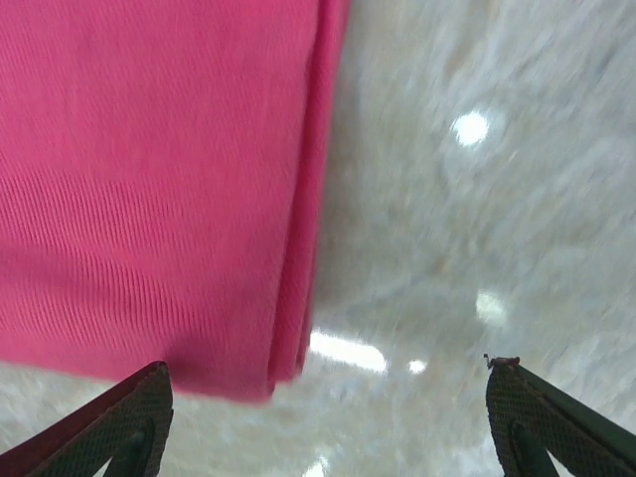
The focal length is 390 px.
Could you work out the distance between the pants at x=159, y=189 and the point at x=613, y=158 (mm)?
About 119 millimetres

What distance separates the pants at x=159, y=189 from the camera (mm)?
About 99 millimetres

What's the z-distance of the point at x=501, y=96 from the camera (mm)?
About 101 millimetres

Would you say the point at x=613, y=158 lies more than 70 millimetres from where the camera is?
Yes

